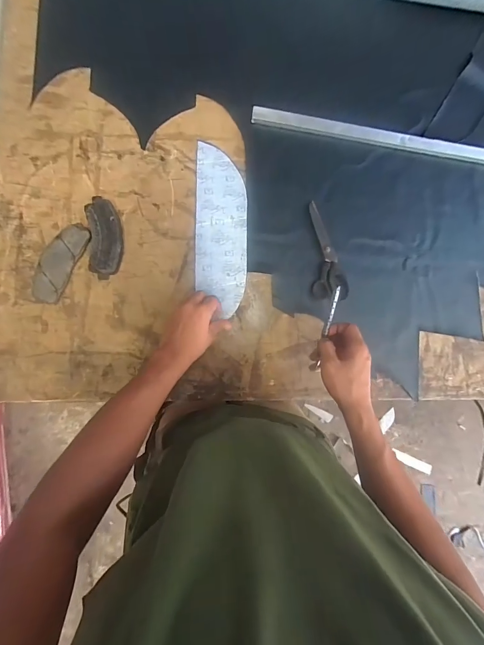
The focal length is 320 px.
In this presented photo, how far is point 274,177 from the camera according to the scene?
2.041 ft

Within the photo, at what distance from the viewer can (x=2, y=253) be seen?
0.55 m

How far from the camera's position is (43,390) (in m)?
0.54

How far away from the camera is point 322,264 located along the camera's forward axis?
2.010 feet

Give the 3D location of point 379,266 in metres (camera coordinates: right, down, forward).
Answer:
(0.269, -0.109, 0.626)

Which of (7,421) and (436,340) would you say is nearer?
(436,340)

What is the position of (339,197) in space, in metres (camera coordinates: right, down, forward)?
(0.193, -0.249, 0.634)

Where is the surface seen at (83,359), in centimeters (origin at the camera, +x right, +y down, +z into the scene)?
(-27.5, 6.4, 55.4)

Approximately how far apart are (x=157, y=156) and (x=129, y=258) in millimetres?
206

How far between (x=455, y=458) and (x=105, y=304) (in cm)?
179.2

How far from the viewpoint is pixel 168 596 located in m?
0.18

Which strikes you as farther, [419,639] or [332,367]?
[332,367]

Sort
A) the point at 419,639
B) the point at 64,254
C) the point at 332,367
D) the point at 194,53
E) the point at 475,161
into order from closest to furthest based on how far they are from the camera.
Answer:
the point at 419,639
the point at 332,367
the point at 64,254
the point at 194,53
the point at 475,161

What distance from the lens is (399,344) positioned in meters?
0.63

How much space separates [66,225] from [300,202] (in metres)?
0.43

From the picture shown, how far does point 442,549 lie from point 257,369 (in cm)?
34.5

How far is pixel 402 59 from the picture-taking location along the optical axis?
0.76 m

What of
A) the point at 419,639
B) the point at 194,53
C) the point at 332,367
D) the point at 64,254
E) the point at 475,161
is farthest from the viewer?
the point at 475,161

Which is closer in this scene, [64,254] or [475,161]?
[64,254]

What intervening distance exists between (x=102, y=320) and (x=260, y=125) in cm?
48.0

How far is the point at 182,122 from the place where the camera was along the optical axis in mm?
617

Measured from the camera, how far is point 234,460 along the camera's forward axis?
0.34 m

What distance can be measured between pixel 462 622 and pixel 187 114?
765 mm
